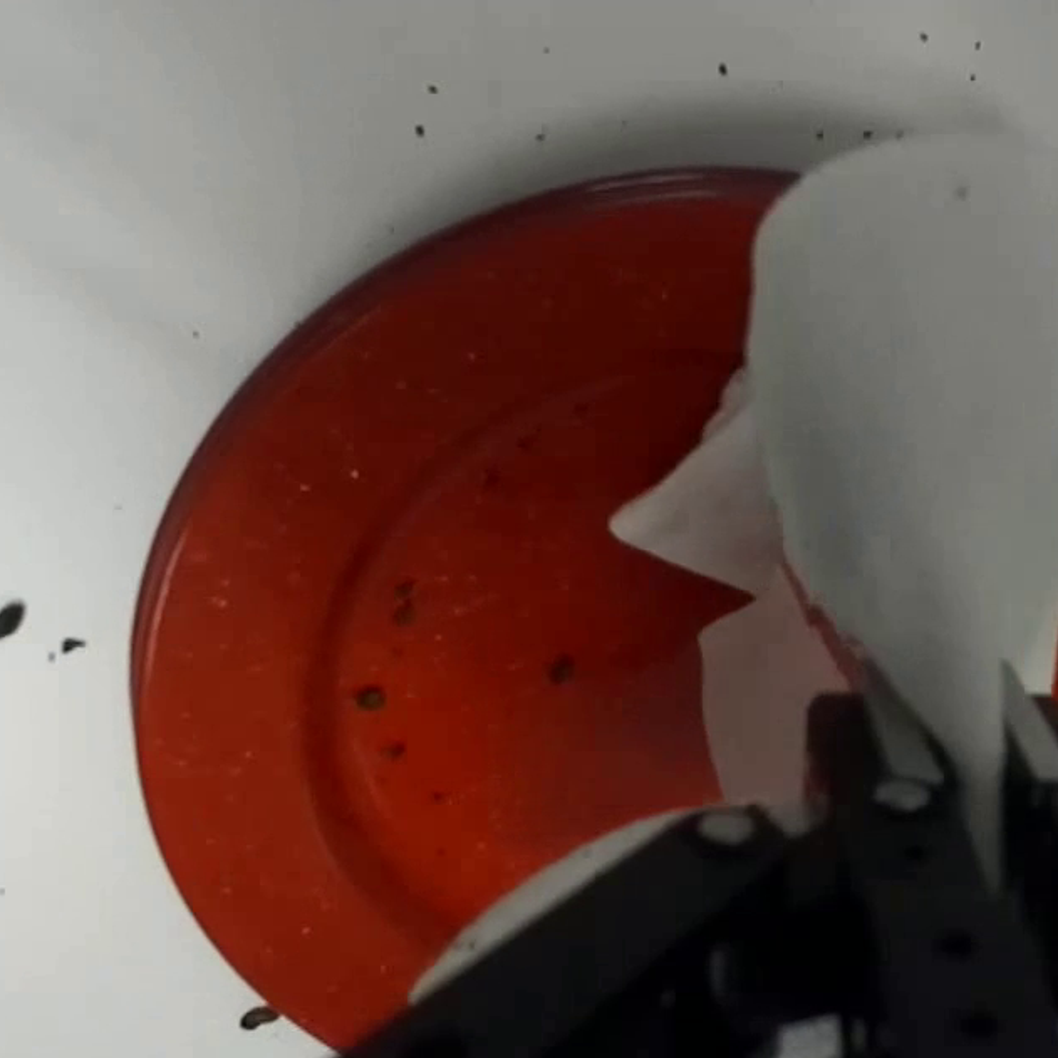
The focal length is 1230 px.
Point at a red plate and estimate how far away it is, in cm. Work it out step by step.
Position in the image: (423, 668)
Edge pixels: (149, 565), (702, 625)
Size in the image = sqrt((702 - 149)^2 + (625 - 565)^2) = 556 px
Actual size ≈ 12.8 cm
Depth = focal length * actual size / size in the image = 1230 * 12.8 / 556 = 28.3 cm
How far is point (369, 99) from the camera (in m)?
0.25
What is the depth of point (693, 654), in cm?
31.4
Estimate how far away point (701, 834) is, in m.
0.12
